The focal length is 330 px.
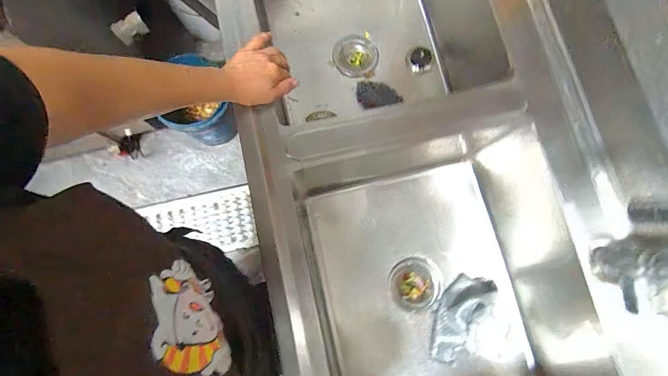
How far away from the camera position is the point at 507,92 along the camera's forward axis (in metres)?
0.559

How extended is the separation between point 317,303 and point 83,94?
0.511 meters

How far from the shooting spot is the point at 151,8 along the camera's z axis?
1049mm

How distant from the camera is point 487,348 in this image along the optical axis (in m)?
0.709

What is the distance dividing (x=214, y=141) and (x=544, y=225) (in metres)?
1.109

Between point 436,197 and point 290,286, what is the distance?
380 millimetres

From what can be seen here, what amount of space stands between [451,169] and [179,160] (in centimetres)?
103.3

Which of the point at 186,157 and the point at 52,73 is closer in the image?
the point at 52,73

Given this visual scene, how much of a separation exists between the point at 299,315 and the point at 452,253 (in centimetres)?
37.6

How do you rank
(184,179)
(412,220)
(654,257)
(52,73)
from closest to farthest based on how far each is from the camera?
(52,73), (654,257), (412,220), (184,179)

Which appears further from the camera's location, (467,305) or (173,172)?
(173,172)

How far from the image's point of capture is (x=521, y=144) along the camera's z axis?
592 millimetres

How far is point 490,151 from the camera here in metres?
0.654

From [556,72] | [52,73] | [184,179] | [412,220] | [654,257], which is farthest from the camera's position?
[184,179]

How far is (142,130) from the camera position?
3.871ft

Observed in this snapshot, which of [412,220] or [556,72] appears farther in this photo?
[412,220]

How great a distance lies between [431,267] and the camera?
71.7 centimetres

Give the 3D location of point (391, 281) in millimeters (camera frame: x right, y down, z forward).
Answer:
(128, 209, 732)

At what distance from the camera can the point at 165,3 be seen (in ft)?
3.482

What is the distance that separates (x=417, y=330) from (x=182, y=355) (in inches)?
22.22

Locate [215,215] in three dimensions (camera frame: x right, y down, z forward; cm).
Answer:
(-45.2, 10.4, 124.7)

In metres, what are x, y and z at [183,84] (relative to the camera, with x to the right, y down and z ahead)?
(-0.195, -0.134, 0.424)

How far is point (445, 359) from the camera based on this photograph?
0.684 m
